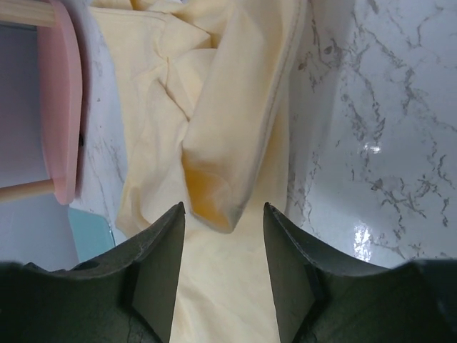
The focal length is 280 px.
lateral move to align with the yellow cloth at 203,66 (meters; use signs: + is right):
-0.012
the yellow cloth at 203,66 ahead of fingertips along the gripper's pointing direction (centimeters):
8.6
